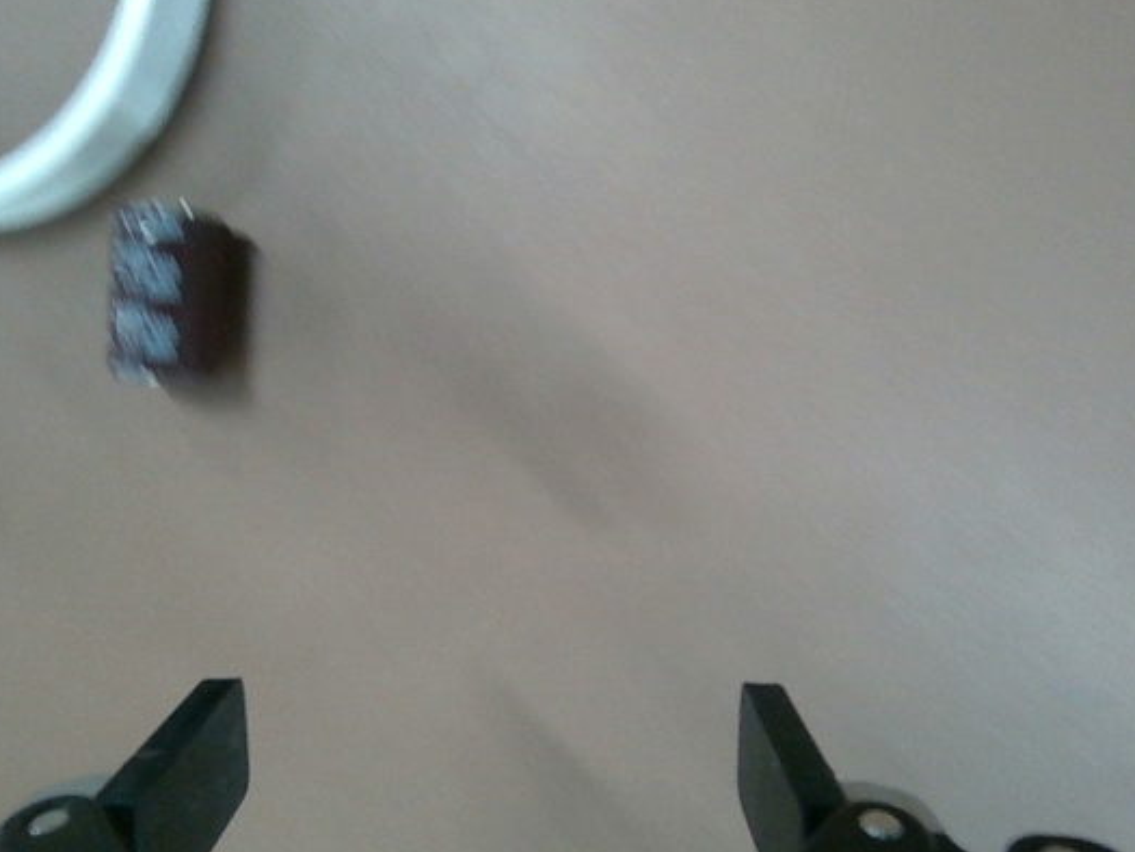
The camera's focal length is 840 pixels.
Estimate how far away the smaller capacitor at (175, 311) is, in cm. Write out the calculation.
Real span ≈ 4.6 cm
Edges: (174, 382), (178, 207)
Apparent span = sqrt((178 - 174)^2 + (382 - 207)^2) = 175 px
Depth = focal length * real span / apparent span = 840 * 4.6 / 175 = 22.1 cm
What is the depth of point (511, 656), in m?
0.24
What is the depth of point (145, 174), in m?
0.25
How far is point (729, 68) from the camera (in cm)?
21.8
